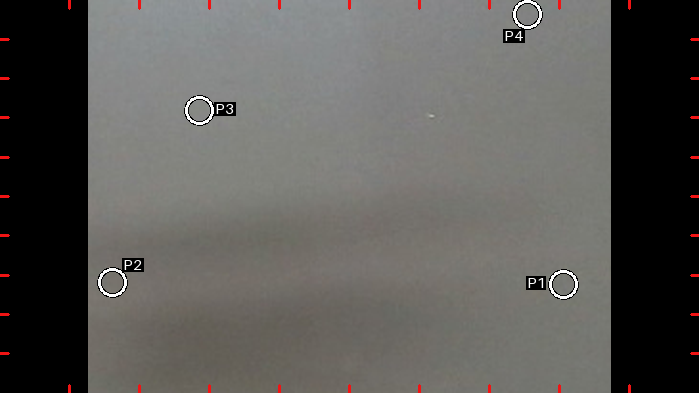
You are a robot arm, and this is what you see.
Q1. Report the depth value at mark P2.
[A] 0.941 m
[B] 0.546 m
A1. [B] 0.546 m

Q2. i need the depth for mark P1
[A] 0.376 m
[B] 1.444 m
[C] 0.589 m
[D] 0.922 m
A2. [C] 0.589 m

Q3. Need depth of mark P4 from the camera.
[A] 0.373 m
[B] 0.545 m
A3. [B] 0.545 m

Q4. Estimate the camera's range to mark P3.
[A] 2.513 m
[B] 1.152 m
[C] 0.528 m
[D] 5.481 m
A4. [C] 0.528 m

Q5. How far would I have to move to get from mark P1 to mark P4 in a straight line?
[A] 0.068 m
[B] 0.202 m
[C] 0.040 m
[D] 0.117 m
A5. [B] 0.202 m

